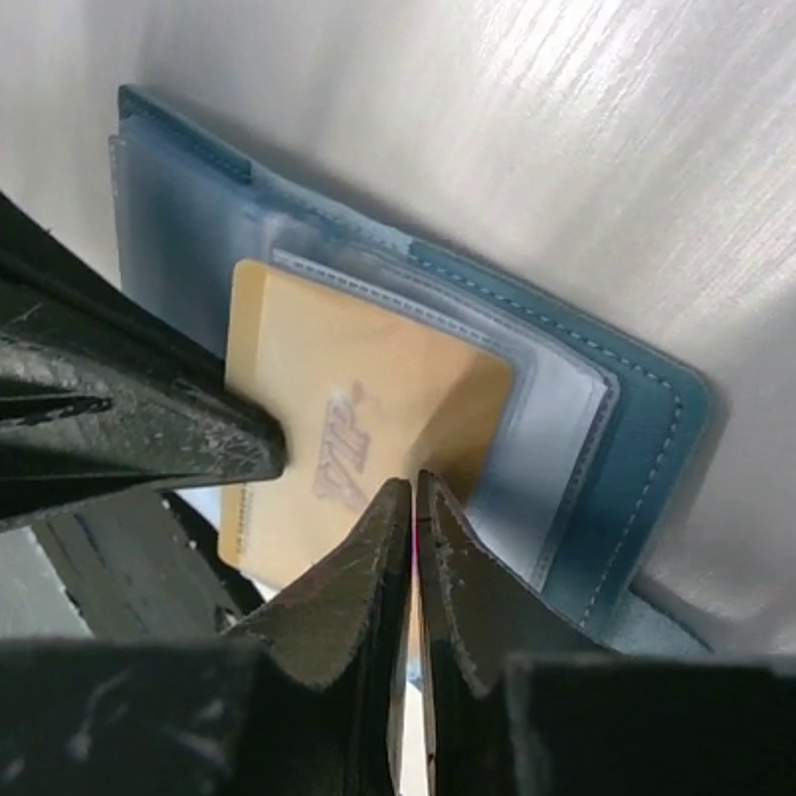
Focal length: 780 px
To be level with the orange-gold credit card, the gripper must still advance 11 millimeters.
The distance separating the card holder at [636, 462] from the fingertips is 46 millimeters.
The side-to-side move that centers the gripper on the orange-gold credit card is 6 millimeters left.
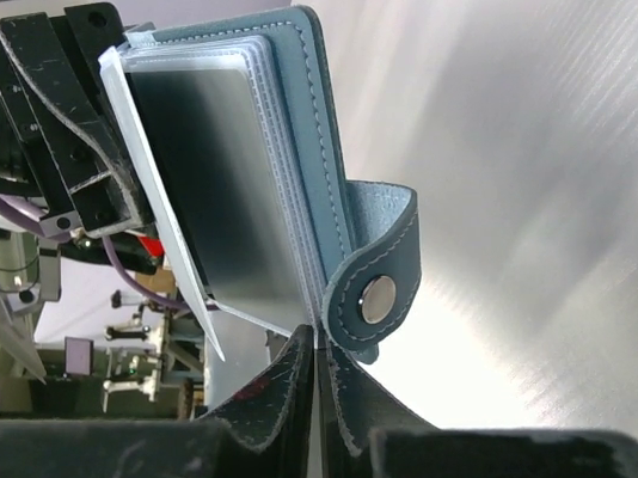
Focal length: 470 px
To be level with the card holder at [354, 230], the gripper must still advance 10 millimeters.
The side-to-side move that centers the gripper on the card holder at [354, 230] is 11 millimeters right.
